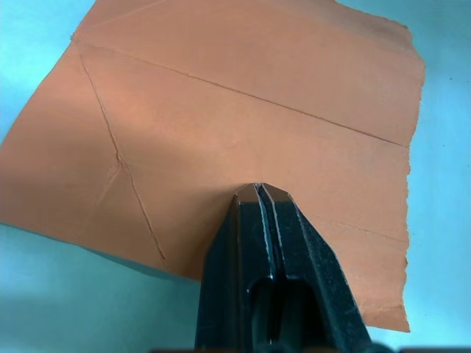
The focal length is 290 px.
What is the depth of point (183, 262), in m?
0.089
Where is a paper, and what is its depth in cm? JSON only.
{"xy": [174, 103], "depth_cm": 10.8}
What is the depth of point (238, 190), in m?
0.100
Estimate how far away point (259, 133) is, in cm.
10.9
